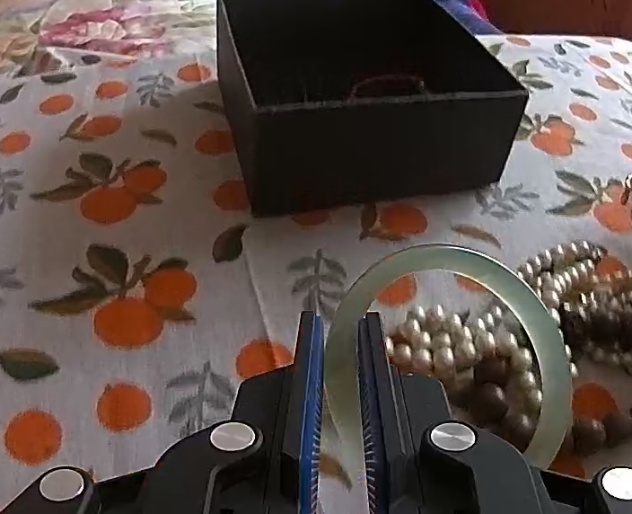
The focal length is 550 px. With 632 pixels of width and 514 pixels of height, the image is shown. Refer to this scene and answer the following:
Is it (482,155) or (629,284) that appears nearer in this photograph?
(629,284)

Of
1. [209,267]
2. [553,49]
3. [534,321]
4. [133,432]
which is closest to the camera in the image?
[534,321]

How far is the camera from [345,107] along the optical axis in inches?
8.27

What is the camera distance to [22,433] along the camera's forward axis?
16.5 centimetres

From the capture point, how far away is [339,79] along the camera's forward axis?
32.4cm

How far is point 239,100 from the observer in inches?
9.50

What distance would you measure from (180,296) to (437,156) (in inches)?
5.04

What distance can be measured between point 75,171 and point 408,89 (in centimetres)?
19.8

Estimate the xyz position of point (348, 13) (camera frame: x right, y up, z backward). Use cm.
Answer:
(1.9, 14.5, -30.6)

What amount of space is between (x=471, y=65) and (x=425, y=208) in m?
0.083

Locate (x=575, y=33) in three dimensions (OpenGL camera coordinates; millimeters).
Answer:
(785, 658, -1435)

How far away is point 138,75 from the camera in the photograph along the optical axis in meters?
0.319

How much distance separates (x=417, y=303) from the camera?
22.1cm

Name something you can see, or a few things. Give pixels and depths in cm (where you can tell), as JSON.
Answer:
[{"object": "open black box", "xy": [370, 102], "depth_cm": 21.2}, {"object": "pale green jade bangle", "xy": [554, 345]}]

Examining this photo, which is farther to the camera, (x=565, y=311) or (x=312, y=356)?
(x=565, y=311)

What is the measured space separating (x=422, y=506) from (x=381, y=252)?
0.556 feet

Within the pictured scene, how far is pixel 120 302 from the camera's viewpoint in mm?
207

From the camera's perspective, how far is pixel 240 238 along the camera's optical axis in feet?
0.776
